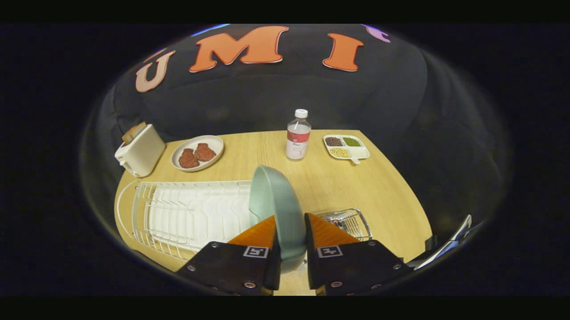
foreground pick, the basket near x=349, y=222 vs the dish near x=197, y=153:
basket
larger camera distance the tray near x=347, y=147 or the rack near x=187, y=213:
tray
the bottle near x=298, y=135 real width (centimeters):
6.1
